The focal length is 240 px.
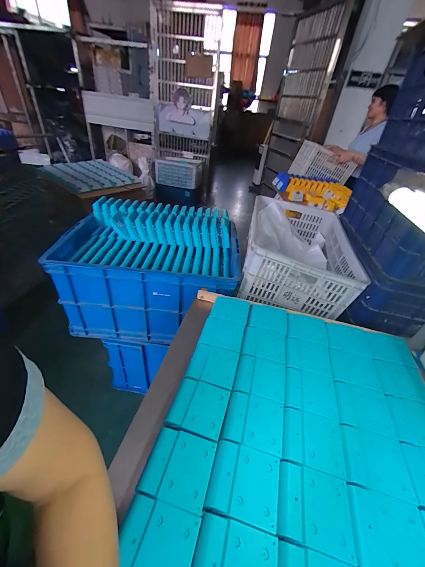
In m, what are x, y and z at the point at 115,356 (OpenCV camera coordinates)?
(-0.469, 0.352, 1.137)

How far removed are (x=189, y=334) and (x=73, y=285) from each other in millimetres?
531

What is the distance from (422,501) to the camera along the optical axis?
0.40 metres

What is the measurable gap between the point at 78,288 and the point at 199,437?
2.351 feet

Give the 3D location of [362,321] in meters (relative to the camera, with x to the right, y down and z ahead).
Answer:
(0.536, 0.135, 0.847)

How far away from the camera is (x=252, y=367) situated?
583mm

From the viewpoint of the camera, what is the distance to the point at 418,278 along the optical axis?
28.00 inches

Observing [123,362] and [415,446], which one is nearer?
[415,446]

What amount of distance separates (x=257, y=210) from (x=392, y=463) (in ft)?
3.66

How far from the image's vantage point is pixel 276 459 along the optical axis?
16.91 inches

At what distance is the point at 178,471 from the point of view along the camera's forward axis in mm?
401

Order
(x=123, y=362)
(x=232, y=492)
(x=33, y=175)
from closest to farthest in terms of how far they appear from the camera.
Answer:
(x=232, y=492) → (x=123, y=362) → (x=33, y=175)

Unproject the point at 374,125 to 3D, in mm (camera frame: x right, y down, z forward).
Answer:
(1377, -1340, 2007)

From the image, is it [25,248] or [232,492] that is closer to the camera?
[232,492]

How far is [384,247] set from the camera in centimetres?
77.4

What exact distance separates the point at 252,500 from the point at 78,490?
0.908ft

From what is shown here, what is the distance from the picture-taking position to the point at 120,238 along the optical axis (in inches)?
43.80

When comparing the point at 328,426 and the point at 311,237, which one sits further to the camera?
the point at 311,237

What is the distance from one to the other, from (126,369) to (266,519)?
96.3 centimetres

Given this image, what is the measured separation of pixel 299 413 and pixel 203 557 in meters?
0.28

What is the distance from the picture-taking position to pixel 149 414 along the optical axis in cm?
49.5

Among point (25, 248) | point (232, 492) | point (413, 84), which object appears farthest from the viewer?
point (25, 248)

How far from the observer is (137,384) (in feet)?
4.13
